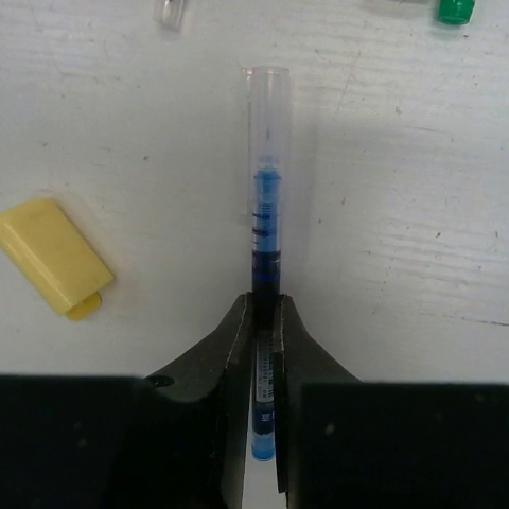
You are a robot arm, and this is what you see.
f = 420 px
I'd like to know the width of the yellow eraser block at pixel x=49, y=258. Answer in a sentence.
My estimate is 2.4 centimeters.
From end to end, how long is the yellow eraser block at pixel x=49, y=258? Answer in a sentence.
It comes to about 4.6 centimeters.
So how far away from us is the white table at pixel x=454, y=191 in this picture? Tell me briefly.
About 13.8 centimeters from the camera.
